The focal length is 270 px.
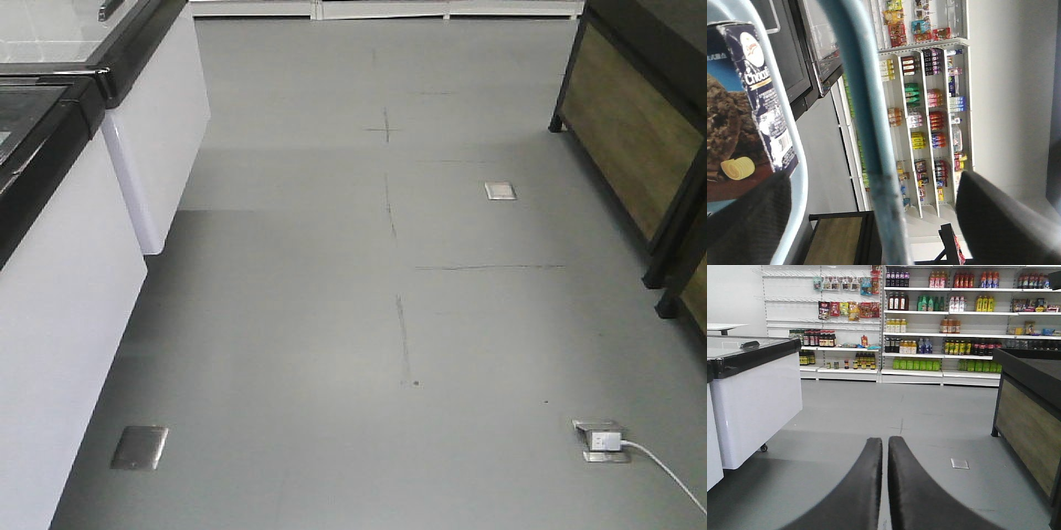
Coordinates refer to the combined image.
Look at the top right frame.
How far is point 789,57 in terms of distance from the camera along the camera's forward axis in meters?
0.654

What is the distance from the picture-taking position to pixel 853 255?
2110 mm

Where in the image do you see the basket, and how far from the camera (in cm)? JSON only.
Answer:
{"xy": [802, 177], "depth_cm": 27.6}

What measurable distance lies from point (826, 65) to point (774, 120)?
0.754 m

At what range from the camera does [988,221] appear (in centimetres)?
8.2

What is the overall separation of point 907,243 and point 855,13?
75 mm

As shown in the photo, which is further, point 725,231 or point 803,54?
point 803,54

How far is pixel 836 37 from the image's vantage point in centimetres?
7.3

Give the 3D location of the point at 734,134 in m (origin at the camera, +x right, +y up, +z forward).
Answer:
(-0.101, -0.010, 0.195)

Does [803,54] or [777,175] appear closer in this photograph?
[777,175]

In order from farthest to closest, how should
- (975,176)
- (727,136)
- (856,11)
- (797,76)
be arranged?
(797,76)
(727,136)
(975,176)
(856,11)

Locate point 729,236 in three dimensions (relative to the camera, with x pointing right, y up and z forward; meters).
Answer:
(-0.037, -0.029, 0.069)

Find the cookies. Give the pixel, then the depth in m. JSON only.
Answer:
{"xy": [741, 110], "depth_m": 0.191}

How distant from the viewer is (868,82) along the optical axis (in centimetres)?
7.5

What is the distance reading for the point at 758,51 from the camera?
0.663 feet

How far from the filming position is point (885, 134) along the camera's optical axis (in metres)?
0.079

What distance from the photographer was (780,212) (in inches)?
3.53

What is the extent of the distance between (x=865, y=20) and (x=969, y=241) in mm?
81
